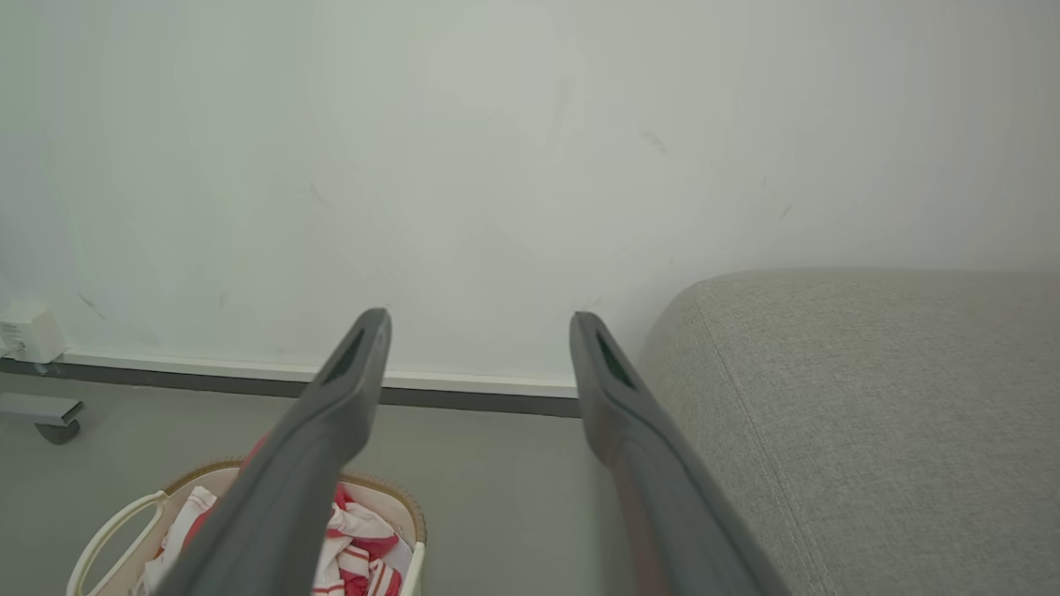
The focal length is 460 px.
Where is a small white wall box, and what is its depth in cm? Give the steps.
Position in the image: (26, 325)
Edges: (14, 304), (46, 362)
Size in the image = √((46 - 14)² + (362 - 304)²) = 66 px
True size ≈ 11.7 cm
Distance from the camera = focal length × true size / size in the image = 460 × 11.7 / 66 = 81.5 cm
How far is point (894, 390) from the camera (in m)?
0.271
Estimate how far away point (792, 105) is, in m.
0.478
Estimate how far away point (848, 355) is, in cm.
30.4
